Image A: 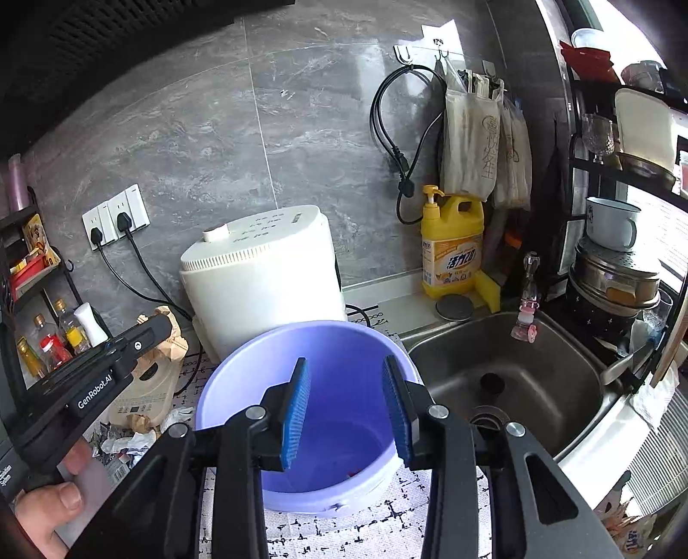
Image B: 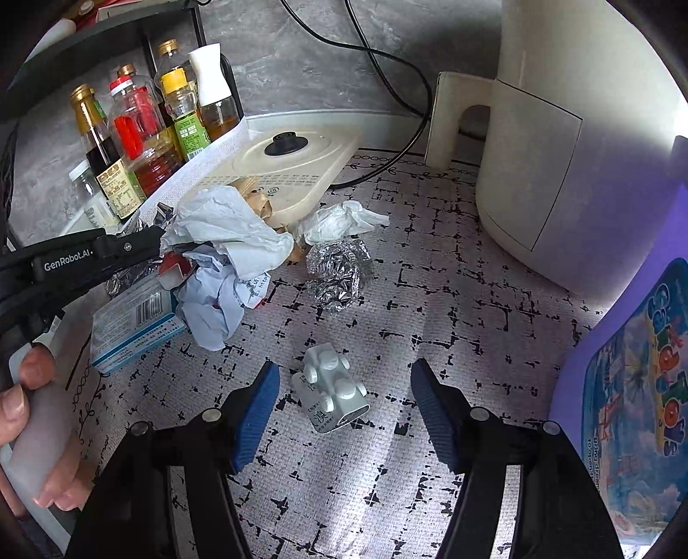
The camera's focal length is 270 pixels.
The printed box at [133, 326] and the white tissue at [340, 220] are 17.8 centimetres apart.
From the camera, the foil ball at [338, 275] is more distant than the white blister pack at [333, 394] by 3.3 centimetres.
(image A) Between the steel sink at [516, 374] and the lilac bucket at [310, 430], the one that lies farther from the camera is the steel sink.
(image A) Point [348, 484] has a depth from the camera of 13.1 centimetres.
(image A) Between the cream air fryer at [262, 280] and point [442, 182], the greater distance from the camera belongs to point [442, 182].
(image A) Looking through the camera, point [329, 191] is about 46.8 centimetres away.
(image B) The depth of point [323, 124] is 33.2 centimetres.
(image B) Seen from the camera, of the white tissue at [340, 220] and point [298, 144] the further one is point [298, 144].
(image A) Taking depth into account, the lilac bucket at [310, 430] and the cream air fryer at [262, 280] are 20.9 centimetres apart.
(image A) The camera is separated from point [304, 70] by 34.3 centimetres.
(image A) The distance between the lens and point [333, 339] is 28.1 centimetres.
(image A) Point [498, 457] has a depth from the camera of 5.8 centimetres.
